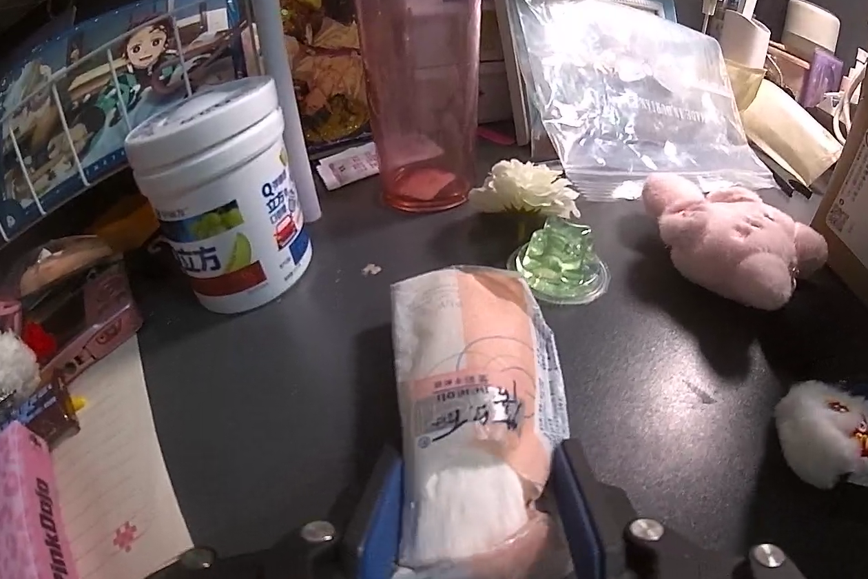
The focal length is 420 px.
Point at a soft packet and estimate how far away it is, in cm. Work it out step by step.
Pixel: (477, 371)
Edge pixels: (401, 434), (569, 437)
Size in the image = sqrt((569 - 401)**2 + (437 - 434)**2) = 168 px
Physical size ~ 4.9 cm
Depth = focal length * physical size / size in the image = 420 * 4.9 / 168 = 12.2 cm
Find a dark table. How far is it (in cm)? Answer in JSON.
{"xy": [264, 400], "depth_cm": 14.6}
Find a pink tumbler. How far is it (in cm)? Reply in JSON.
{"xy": [415, 74], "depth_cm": 16.9}
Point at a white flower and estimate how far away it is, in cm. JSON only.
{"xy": [525, 195], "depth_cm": 18.2}
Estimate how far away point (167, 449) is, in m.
0.128
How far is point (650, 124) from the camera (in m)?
0.255
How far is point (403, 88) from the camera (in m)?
0.174
